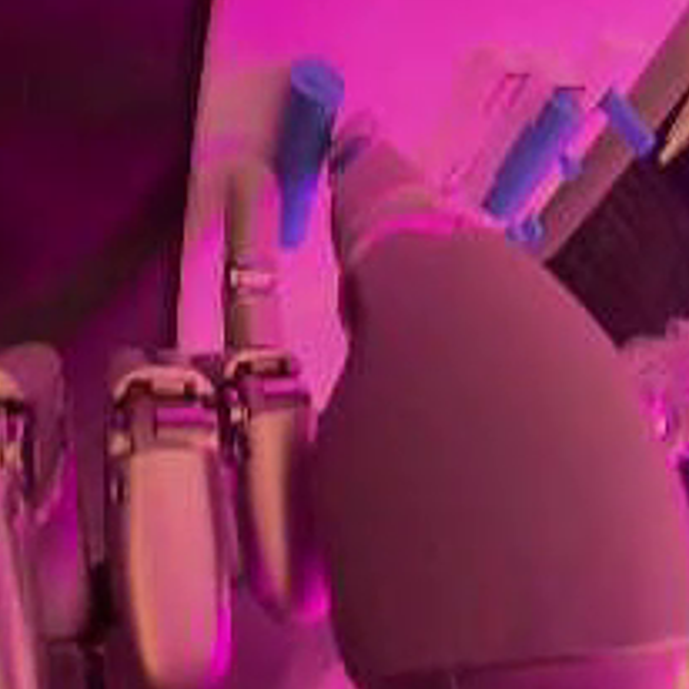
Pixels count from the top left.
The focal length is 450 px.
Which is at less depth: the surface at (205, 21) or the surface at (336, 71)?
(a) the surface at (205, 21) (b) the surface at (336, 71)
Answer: (a)
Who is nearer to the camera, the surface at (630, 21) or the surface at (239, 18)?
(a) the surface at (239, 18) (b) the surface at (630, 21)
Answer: (a)
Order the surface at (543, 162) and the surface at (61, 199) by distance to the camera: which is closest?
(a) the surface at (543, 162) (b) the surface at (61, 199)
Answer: (b)
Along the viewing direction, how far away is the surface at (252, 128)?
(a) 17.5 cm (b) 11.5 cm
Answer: (b)
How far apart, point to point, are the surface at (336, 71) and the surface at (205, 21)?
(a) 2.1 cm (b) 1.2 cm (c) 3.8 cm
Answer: (c)
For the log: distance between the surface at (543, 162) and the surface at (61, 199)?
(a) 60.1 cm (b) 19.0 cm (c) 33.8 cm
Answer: (b)
